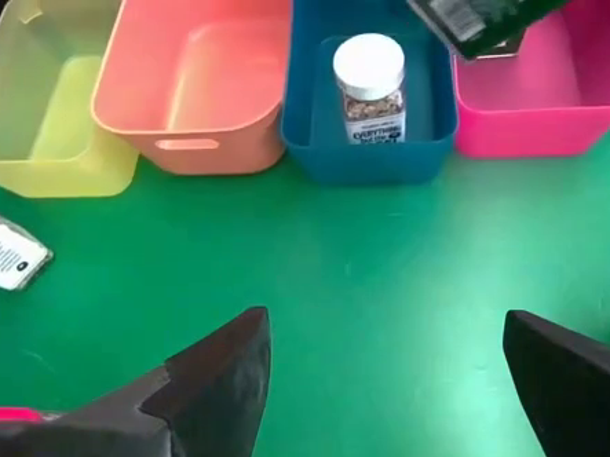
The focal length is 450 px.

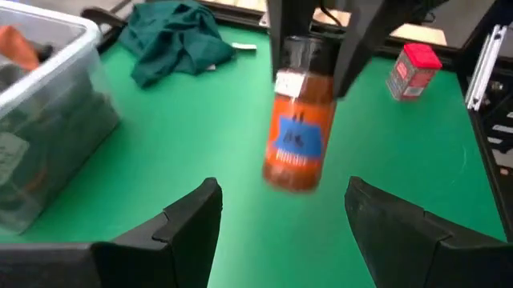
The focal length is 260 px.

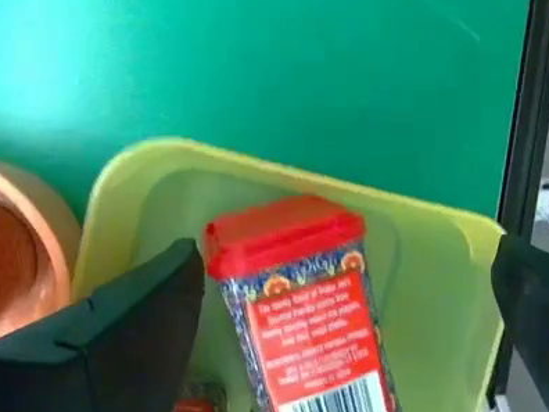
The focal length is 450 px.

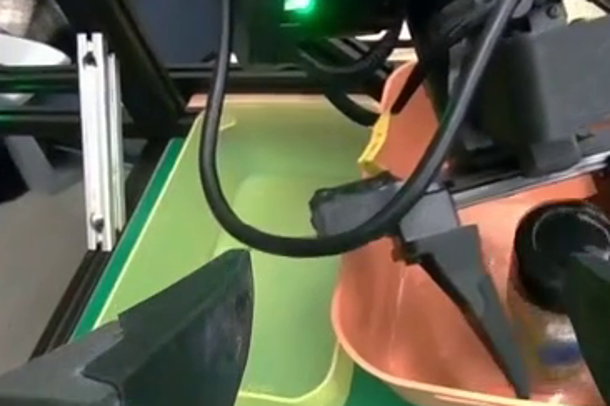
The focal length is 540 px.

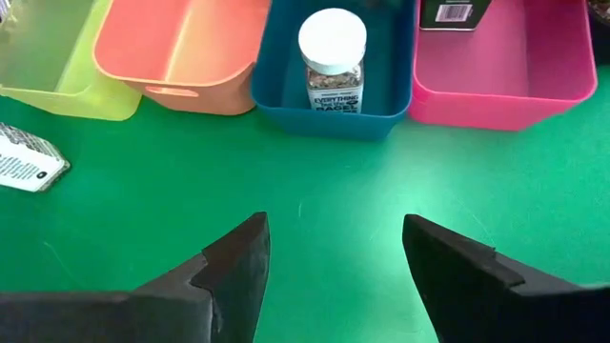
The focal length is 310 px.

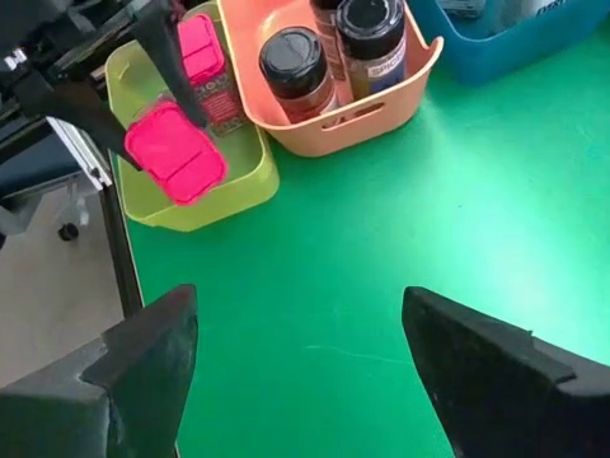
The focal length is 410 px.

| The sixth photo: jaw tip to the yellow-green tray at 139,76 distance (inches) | 15.0 |
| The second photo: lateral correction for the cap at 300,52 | right |
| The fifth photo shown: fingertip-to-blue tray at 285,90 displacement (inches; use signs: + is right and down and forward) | -1.3, -0.9, 9.3 |
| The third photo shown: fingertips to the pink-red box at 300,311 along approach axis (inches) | 0.4 |
